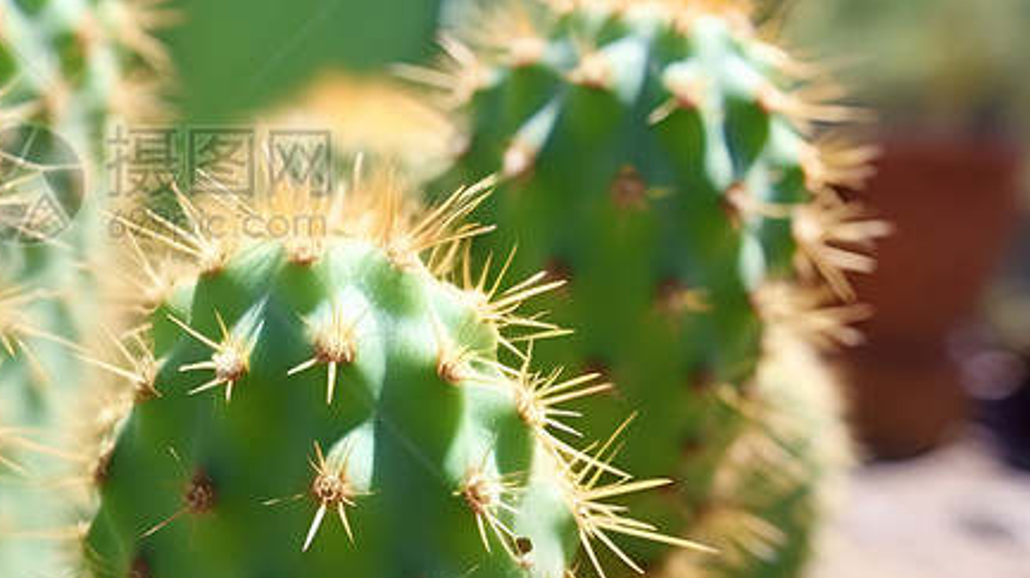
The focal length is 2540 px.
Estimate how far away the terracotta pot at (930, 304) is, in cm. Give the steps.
Edges: (946, 135), (910, 458)
Actual span ≈ 24.9 cm
Span in the image = sqrt((946 - 910)^2 + (458 - 135)^2) = 325 px
Distance from the camera = focal length * actual span / span in the image = 2540 * 24.9 / 325 = 194.6 cm
